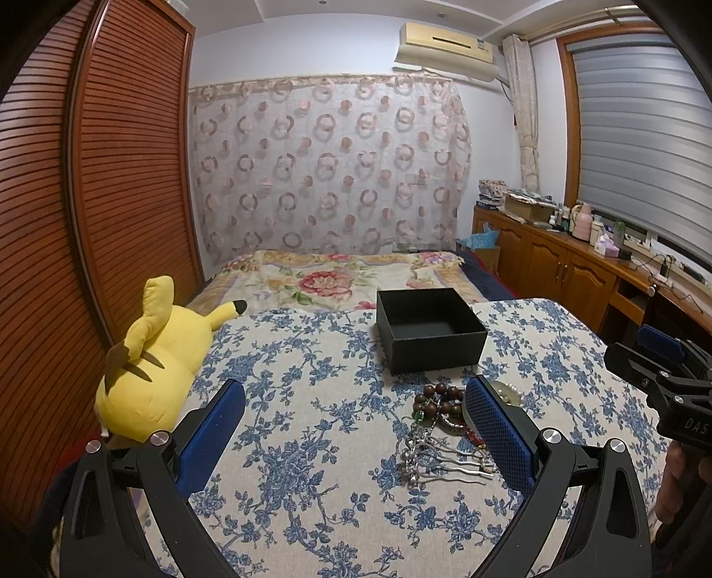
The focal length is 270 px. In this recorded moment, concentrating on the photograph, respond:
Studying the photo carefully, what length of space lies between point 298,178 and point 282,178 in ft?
0.42

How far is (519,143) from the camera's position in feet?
6.11

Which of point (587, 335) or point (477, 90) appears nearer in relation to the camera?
point (587, 335)

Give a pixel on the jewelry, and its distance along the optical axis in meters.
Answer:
(446,407), 0.266 meters

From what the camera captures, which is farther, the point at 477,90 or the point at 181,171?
the point at 477,90

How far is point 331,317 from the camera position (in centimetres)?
45.9

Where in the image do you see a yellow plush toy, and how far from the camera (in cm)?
(153, 369), 45.7 cm

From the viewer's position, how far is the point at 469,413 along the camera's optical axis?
10.4 cm

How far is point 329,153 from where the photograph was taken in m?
1.91

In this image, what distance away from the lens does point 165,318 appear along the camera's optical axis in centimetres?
54.3

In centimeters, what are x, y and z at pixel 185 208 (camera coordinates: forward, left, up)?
(108.8, 82.4, 45.4)

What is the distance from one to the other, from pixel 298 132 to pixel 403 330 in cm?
199.6

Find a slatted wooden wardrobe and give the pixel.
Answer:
(89, 200)

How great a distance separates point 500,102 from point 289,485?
2875 mm

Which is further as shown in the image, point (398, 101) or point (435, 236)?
point (435, 236)

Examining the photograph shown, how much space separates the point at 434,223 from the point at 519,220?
30.19 inches

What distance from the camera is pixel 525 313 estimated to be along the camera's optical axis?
0.46 meters

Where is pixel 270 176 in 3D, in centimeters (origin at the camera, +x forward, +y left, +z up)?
(192.3, 66.9, 99.1)

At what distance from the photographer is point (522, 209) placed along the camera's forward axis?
160.0cm

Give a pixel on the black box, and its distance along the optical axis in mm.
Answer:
(429,329), 429 mm

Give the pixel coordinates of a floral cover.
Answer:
[338,277]

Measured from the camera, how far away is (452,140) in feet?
6.24
